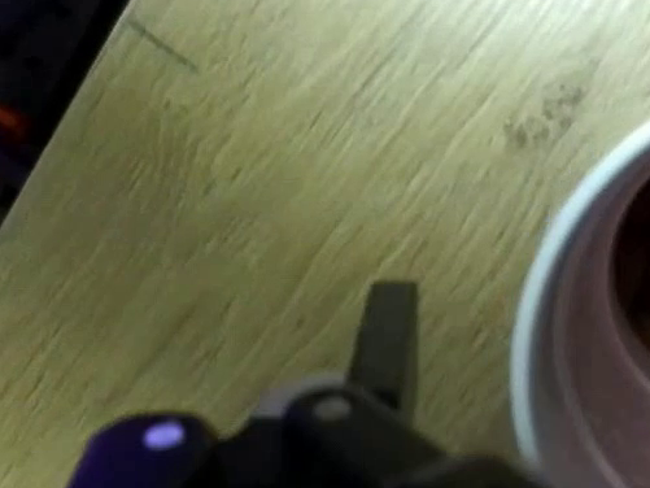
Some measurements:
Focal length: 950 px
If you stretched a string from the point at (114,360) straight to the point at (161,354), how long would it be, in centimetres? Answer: That's roughly 1.5 centimetres.
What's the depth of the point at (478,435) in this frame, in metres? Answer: Around 0.270 metres.
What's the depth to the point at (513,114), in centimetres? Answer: The camera is 25.4 centimetres from the point at (513,114).
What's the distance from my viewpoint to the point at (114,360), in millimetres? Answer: 300 millimetres.
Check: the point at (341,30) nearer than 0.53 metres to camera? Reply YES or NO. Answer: YES
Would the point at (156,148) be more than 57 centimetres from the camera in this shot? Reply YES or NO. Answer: NO
